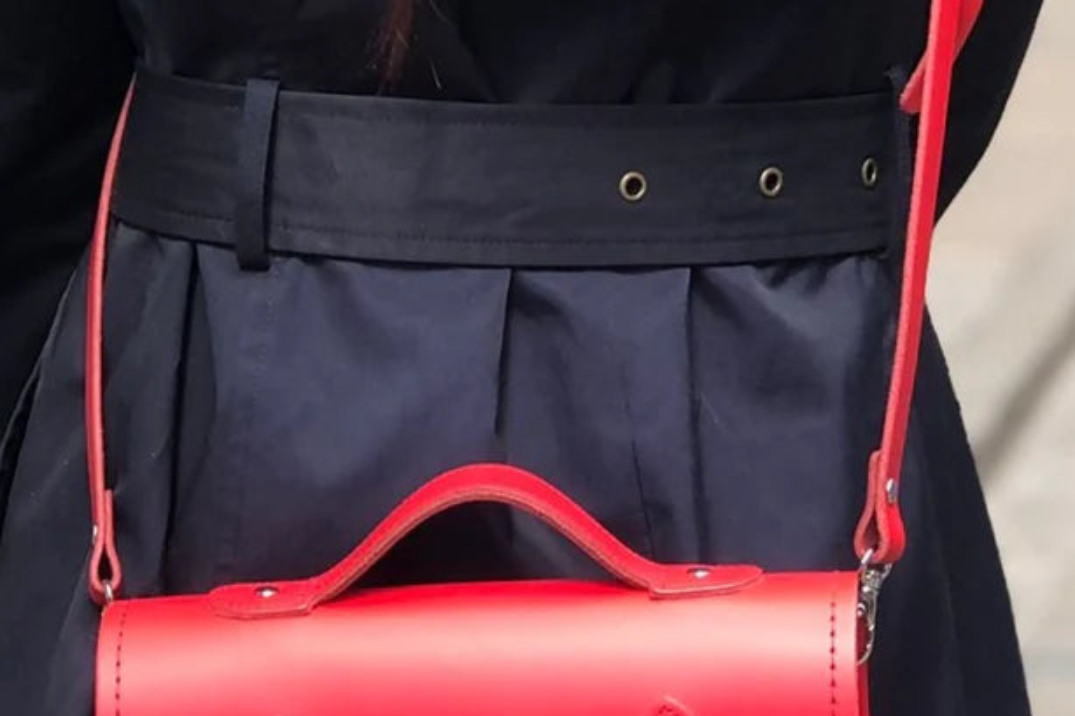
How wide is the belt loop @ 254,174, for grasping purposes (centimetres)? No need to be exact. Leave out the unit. 1
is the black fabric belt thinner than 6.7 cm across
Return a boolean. true
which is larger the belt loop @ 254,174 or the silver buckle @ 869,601 belt loop
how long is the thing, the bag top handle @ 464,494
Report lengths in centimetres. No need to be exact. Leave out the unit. 17
